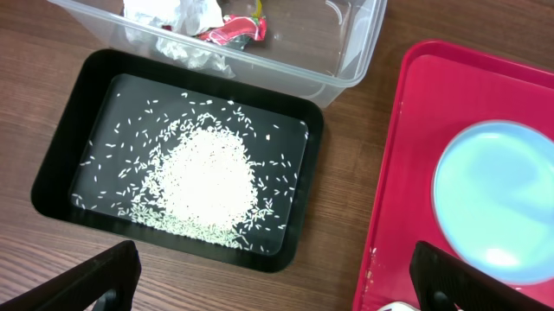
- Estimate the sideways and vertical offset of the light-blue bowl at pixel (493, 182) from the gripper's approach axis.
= right 27.0 centimetres, then down 11.0 centimetres
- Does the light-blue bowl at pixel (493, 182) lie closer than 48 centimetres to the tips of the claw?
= yes
